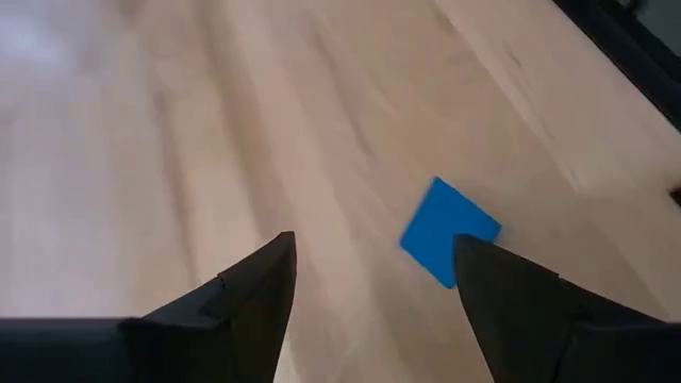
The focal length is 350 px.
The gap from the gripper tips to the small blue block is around 40 mm.
